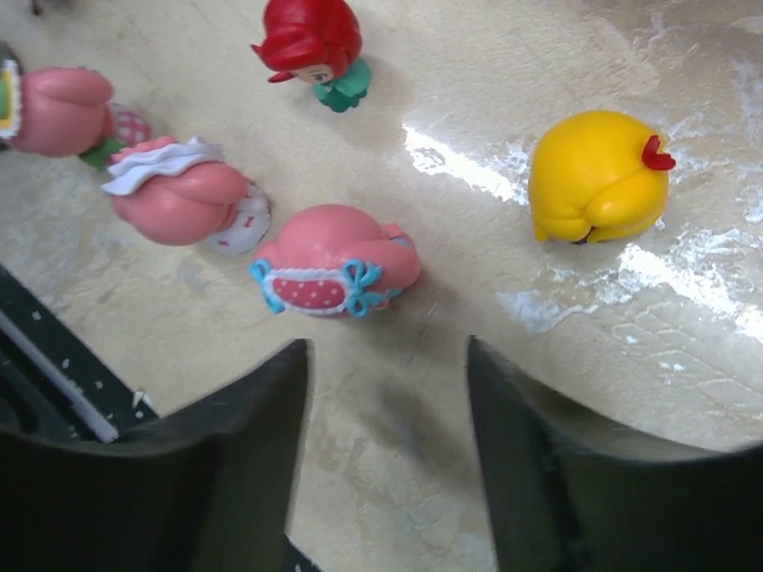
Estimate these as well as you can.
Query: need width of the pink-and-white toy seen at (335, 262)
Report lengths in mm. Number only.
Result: 36
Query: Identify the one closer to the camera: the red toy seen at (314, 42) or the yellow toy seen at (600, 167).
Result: yellow toy
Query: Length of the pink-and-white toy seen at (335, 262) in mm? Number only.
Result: 54
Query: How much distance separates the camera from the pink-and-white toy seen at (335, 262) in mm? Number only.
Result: 142
